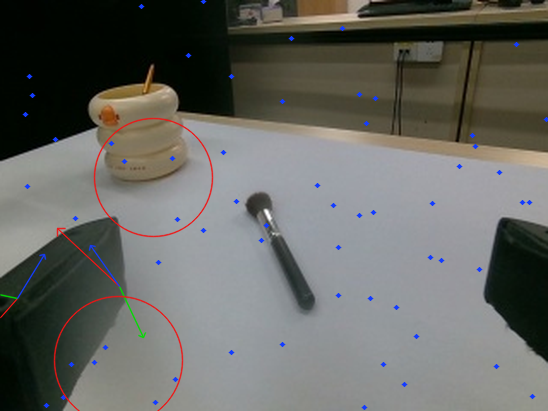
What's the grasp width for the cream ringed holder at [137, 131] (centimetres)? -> 9.6 cm
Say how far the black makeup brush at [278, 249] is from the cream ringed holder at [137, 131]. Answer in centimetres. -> 23.2 cm
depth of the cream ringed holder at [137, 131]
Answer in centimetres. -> 41.6 cm
